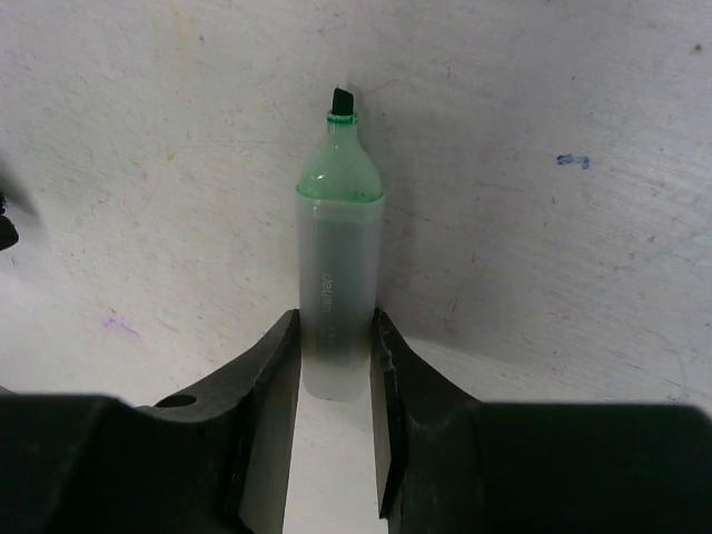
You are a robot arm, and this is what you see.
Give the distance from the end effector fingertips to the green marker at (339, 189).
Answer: Around 56 mm
